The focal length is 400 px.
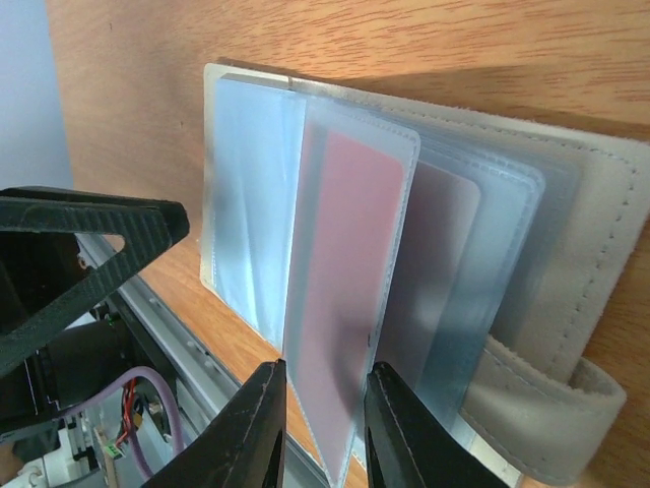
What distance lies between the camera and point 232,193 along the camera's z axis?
169 millimetres

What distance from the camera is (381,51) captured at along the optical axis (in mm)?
101

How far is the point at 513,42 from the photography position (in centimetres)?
7.7

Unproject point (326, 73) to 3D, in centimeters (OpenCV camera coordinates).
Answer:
(0.1, -5.0, 11.8)

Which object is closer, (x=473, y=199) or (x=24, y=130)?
(x=473, y=199)

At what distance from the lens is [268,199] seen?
0.480 feet

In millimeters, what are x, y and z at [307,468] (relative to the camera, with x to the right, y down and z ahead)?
(-7, 108, 188)

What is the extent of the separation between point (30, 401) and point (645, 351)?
1.180 ft

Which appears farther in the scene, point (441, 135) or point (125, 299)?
point (125, 299)

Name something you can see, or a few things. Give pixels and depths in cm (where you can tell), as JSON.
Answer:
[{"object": "clear sleeve", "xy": [345, 334]}, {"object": "dark red card", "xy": [351, 233], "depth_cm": 9.3}]

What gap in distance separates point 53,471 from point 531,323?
1.34 metres

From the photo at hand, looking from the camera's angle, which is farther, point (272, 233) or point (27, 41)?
point (27, 41)

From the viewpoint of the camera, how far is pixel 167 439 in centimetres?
30.2

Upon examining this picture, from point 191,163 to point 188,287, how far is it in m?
0.08

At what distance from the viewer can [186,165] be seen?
0.21 meters

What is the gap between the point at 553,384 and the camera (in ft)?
0.24

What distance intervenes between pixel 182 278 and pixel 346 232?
0.18 m

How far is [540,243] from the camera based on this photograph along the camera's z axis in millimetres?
73
